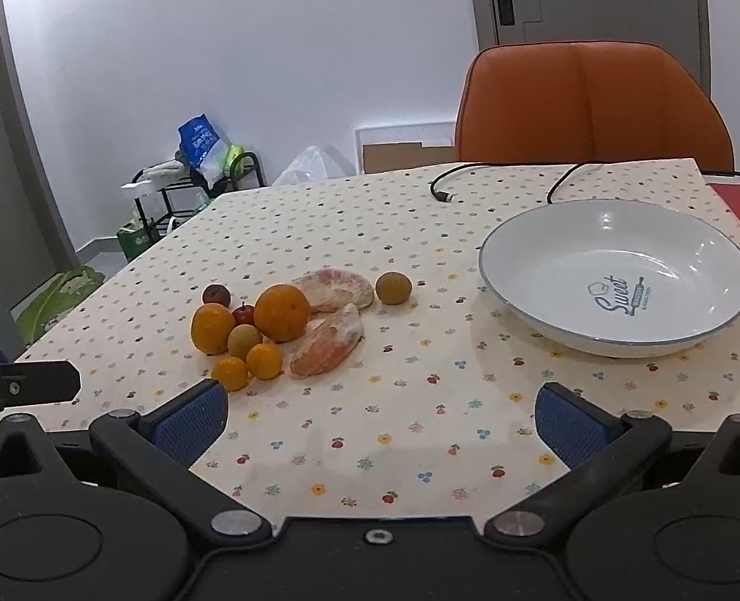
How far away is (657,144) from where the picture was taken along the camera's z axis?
637mm

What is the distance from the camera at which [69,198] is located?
7.900 feet

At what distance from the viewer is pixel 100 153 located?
7.312ft

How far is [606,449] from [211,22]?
2.13 meters

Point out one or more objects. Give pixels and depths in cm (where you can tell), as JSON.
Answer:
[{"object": "dark reddish fruit", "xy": [215, 293]}, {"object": "black cable", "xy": [445, 196]}, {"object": "empty white plate", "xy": [688, 256], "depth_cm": 31.9}, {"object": "orange chair", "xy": [591, 102], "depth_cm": 66.1}]

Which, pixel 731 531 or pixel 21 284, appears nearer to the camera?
pixel 731 531

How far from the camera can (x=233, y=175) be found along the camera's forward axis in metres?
1.83

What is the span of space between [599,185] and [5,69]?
2817 mm

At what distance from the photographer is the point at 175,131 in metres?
2.04

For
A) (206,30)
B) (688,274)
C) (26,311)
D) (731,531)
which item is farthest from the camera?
(26,311)

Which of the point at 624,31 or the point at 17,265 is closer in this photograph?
the point at 624,31

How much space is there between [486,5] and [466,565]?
5.785 feet

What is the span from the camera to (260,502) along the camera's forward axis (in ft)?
0.76

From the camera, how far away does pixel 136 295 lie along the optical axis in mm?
466

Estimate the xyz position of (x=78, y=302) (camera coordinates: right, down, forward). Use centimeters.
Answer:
(-147.9, 2.9, 212.8)

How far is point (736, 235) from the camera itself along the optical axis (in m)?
0.35

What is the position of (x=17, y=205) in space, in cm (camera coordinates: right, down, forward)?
(-201.7, -50.4, 216.7)

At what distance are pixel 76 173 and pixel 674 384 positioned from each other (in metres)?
2.94
